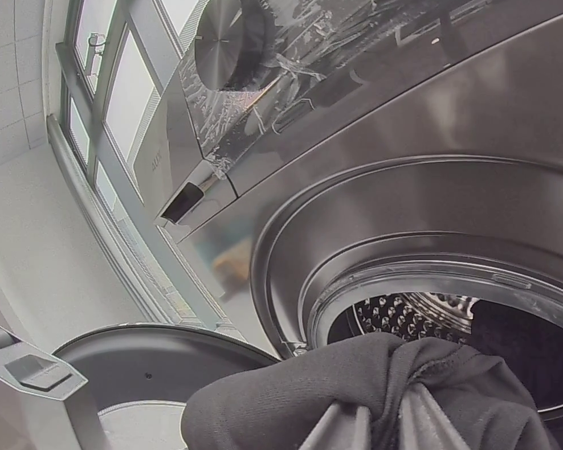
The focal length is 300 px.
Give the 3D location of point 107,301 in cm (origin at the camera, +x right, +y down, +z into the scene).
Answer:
(-197.9, 82.1, 323.1)

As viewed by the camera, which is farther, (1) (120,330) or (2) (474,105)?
(1) (120,330)

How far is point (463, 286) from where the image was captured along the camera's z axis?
0.480ft

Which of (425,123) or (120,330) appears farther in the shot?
(120,330)

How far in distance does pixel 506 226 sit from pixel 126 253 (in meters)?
3.707

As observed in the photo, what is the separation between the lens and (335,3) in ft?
0.363

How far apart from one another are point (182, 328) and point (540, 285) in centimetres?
34.6

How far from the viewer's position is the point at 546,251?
107mm

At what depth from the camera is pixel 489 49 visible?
8.2 centimetres

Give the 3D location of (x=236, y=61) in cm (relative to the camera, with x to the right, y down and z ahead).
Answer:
(-2.8, -8.7, 15.3)

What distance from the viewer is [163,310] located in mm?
3383

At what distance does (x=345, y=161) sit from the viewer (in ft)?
0.513

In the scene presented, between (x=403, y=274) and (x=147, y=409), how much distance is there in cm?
31.1

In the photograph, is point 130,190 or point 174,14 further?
point 130,190

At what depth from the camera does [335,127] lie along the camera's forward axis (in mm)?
148

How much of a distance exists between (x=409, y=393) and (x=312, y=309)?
0.195 meters

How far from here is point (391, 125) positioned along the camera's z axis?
127 millimetres
